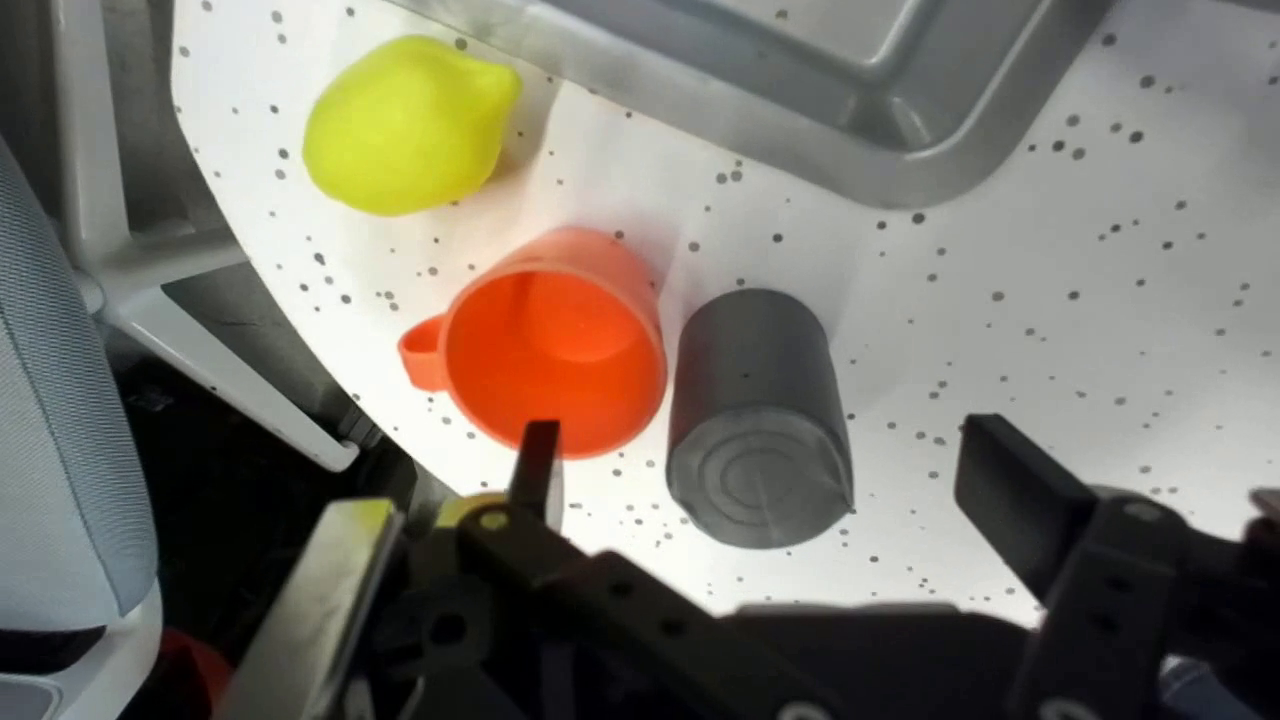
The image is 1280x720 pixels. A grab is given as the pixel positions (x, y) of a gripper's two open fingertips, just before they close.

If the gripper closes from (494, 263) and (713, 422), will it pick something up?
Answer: No

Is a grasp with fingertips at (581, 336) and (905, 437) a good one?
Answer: Yes

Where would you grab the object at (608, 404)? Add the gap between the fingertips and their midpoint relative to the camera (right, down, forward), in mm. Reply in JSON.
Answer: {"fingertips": [[578, 475], [830, 299]], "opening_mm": 87, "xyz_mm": [14, 9, 192]}

